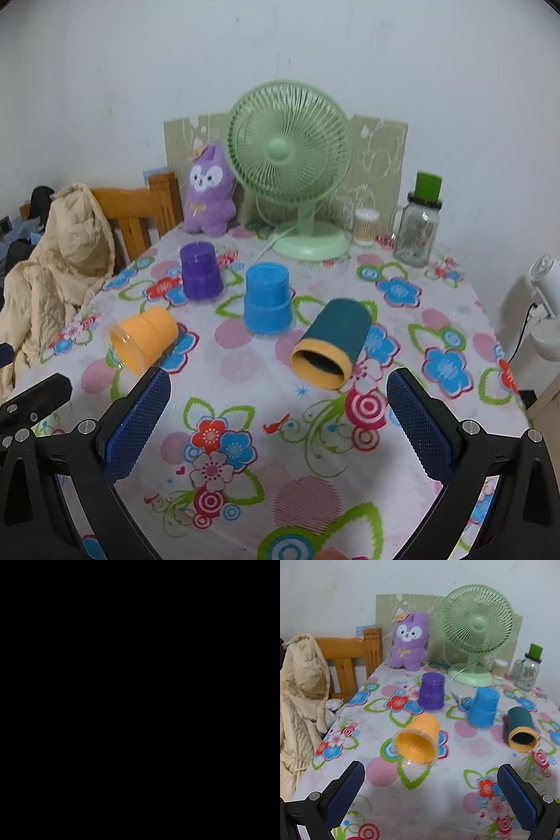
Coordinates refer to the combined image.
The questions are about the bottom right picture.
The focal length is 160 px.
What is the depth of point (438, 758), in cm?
28.2
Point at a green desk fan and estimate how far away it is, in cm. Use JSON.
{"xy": [476, 634], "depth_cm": 37.9}
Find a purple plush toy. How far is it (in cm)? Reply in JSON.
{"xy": [409, 642], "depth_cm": 50.8}
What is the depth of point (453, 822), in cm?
19.1
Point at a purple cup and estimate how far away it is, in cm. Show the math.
Location: (431, 691)
Opposite edges: (430, 710), (432, 672)
Size in pixels = √((432 − 430)² + (710 − 672)²) = 38 px
Physical size ≈ 9.1 cm
Depth = focal length × physical size ÷ size in pixels = 160 × 9.1 ÷ 38 = 38.3 cm
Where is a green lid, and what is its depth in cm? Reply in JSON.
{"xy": [535, 650], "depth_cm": 45.5}
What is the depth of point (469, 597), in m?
0.33
